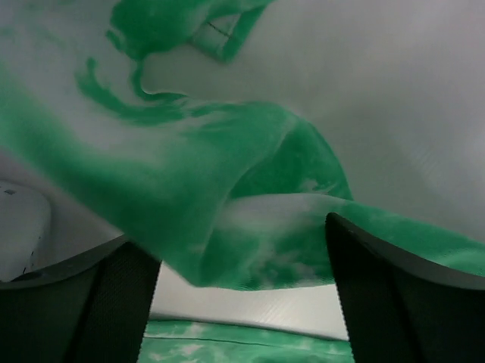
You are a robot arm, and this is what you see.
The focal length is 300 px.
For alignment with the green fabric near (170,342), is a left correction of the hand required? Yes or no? Yes
